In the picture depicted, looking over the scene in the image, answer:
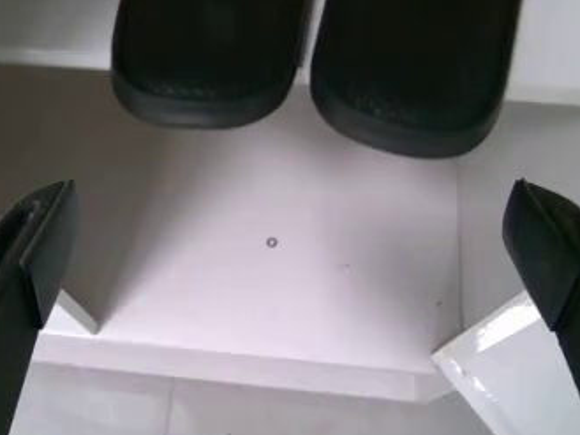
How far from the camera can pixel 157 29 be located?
0.196 meters

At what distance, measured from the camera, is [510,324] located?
27.1 cm

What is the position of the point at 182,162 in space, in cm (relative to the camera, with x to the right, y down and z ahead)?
(-7.6, -3.9, 40.3)

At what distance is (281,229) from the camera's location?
38.6 centimetres

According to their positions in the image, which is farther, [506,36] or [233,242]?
[233,242]

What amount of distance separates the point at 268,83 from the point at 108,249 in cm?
22.7

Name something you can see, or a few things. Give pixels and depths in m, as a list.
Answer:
- bottom shelf (277,280): 0.373 m

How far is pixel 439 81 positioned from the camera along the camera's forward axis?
19.4cm

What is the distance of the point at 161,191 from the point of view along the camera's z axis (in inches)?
15.53

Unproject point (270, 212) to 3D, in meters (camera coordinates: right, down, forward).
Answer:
(-0.014, -0.004, 0.391)

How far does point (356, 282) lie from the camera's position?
0.374m

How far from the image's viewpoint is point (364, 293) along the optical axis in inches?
14.63

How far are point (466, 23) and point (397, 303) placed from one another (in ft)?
0.682

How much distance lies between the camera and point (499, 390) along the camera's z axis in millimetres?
305

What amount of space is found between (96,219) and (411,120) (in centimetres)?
26.4

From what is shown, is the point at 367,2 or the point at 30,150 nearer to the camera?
the point at 367,2

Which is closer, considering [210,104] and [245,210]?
[210,104]

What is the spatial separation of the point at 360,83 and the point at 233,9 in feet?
0.168
